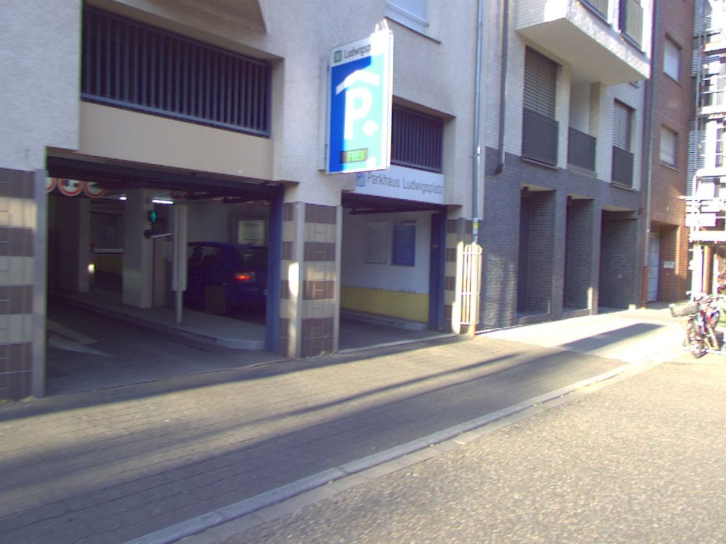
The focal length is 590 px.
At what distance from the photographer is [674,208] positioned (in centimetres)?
2013

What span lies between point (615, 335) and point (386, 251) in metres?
4.53

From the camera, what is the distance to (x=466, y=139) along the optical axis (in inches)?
419

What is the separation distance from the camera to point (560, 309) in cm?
1389

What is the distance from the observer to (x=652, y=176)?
18.2 metres

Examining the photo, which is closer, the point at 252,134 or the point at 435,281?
the point at 252,134

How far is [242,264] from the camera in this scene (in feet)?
37.2

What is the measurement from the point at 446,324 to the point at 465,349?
78.6 inches

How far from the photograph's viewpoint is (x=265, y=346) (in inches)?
327

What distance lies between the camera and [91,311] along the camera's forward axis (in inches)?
430

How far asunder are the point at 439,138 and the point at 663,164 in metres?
11.8

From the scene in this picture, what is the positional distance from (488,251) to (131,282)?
22.8 feet

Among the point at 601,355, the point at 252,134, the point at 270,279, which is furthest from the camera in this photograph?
the point at 601,355

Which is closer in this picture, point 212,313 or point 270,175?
point 270,175

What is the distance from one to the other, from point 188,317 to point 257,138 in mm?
3952

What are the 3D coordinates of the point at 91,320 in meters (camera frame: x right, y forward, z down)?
(-4.72, 10.00, 0.81)

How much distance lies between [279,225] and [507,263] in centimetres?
573

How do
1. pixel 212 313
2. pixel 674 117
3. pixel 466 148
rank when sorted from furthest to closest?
pixel 674 117 > pixel 212 313 > pixel 466 148

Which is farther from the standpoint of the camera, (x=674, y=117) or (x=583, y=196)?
(x=674, y=117)

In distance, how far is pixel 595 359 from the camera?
29.0 feet

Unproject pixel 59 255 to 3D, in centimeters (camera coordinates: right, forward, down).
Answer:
(-731, 1373, -39)

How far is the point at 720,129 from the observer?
21.0 meters

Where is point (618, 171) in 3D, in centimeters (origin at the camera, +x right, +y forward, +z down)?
(611, 1462, -233)
